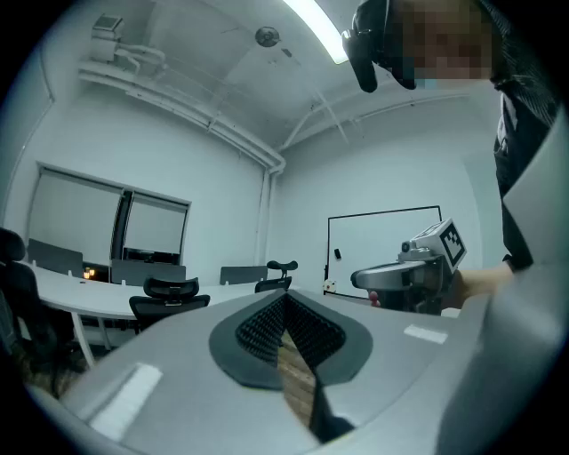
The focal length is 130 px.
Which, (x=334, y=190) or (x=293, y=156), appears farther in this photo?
(x=293, y=156)

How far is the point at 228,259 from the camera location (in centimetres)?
183.5

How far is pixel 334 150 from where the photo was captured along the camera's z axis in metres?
2.058

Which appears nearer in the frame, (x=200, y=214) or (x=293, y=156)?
(x=200, y=214)

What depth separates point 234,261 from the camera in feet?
6.214

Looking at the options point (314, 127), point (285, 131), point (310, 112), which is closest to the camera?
point (310, 112)

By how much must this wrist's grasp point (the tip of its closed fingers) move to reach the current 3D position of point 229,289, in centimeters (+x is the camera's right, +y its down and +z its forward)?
(-69.3, 77.2, 142.2)

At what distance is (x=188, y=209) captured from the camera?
157.9 cm

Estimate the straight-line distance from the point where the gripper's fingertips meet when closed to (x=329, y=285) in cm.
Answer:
150.8

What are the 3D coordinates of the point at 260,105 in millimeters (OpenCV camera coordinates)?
(-419, -2104, 1874)

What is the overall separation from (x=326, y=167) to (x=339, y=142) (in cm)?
54.4

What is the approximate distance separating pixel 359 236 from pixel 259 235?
5.097 ft

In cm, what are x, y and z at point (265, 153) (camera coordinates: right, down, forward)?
(-35.3, -136.4, 236.7)

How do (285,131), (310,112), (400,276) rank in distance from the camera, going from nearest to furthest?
(400,276), (310,112), (285,131)

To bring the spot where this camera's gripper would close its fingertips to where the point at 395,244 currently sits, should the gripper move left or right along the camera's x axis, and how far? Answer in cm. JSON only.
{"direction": "right", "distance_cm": 110.5}

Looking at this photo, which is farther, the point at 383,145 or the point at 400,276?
the point at 383,145

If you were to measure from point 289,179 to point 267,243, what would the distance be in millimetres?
1294

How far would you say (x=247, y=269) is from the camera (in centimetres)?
192.7

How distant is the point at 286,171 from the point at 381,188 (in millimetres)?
1803

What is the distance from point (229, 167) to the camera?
6.477 ft

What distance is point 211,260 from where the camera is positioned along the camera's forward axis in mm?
1631

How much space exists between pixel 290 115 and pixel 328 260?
2583 mm

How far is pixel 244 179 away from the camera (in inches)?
86.22

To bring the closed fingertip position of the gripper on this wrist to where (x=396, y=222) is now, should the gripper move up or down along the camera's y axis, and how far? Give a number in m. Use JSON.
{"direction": "up", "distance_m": 0.072}

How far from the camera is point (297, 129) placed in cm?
201.6

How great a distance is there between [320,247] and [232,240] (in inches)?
51.42

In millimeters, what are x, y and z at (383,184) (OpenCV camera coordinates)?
(1327, -534, 1500)
